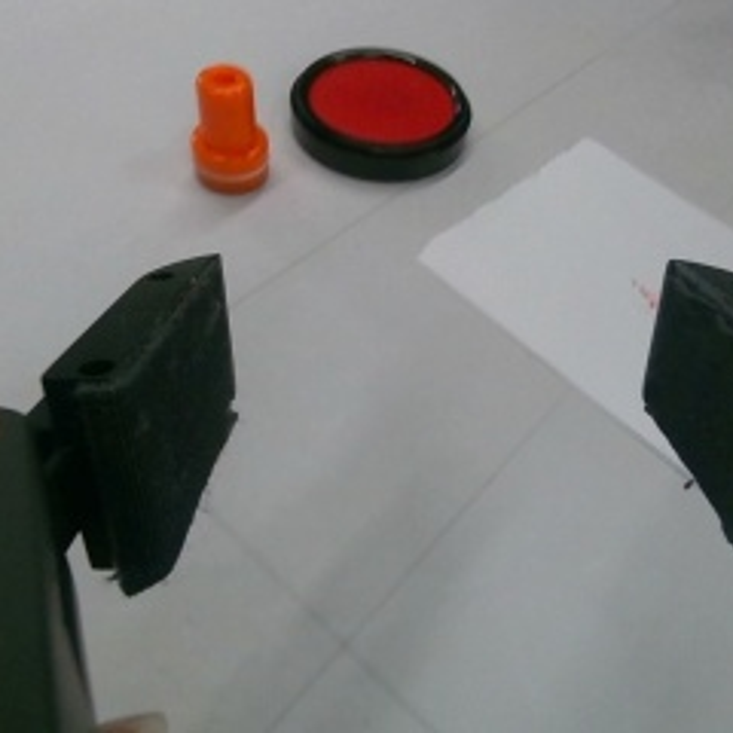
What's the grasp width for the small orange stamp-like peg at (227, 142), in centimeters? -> That'd be about 2.1 cm.
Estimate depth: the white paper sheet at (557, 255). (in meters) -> Roughly 0.229 m.
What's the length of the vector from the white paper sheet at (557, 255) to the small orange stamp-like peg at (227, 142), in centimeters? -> I'd say 11.6 cm.
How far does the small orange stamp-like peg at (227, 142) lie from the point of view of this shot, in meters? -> Its depth is about 0.214 m.
